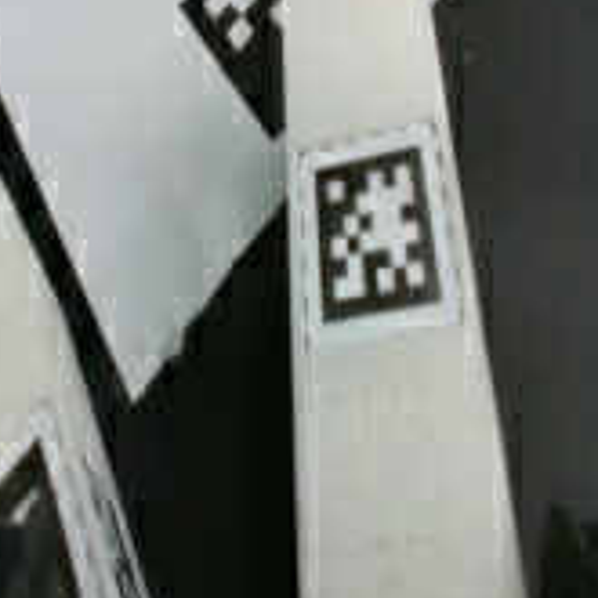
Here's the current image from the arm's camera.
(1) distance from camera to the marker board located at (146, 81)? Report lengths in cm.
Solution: About 16.7 cm from the camera.
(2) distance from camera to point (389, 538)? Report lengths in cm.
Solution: About 8.4 cm from the camera.
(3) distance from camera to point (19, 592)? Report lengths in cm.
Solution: About 7.1 cm from the camera.
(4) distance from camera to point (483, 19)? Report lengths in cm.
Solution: About 15.6 cm from the camera.
